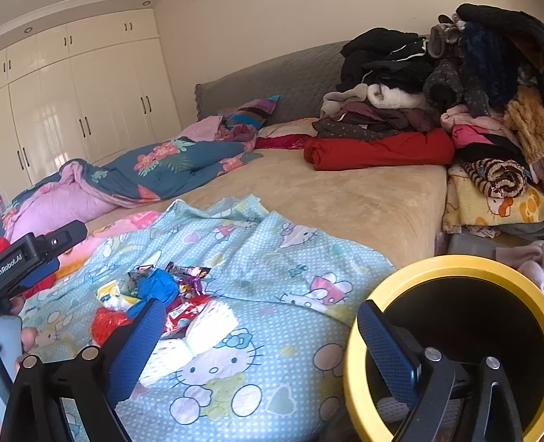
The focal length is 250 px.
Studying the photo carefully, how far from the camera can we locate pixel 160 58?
7.907 feet

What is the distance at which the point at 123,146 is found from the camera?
7.770 feet

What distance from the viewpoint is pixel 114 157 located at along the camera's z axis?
2309mm

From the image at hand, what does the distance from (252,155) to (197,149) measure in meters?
0.28

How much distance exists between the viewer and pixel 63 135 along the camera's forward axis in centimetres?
177.2

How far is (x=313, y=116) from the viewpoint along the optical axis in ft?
4.78

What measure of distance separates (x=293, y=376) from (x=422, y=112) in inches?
36.00

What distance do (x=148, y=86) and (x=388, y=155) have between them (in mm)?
2924

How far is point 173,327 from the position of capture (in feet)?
0.82

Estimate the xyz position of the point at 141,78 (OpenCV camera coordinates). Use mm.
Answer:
(-1550, -1773, 2317)

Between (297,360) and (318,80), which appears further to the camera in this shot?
(318,80)

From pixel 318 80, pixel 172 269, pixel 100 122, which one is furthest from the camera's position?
pixel 100 122

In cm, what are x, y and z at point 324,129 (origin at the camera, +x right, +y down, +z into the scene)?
(18.8, -32.9, 83.1)

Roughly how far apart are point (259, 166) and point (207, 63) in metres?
1.88

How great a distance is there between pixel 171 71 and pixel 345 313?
129.21 inches

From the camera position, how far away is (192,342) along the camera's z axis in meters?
0.23

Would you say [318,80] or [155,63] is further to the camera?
[155,63]

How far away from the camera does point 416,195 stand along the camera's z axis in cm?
51.8

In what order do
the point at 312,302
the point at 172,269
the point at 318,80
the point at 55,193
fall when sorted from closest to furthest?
the point at 312,302, the point at 172,269, the point at 55,193, the point at 318,80

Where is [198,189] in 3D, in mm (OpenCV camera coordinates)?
(-286, -125, 930)

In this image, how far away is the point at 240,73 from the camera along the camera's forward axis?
5.834 ft

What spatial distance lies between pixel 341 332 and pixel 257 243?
21.7 cm

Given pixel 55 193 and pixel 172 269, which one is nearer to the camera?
pixel 172 269
